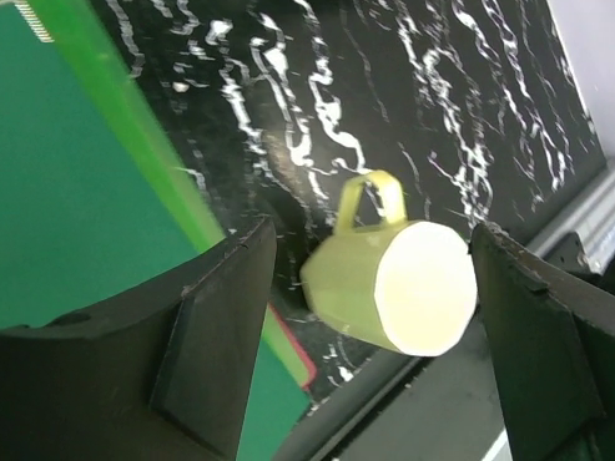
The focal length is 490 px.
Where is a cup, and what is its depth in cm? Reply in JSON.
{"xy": [392, 283], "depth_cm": 28.5}
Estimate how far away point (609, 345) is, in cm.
6.5
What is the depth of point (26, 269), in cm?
24.3
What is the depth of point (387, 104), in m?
0.449
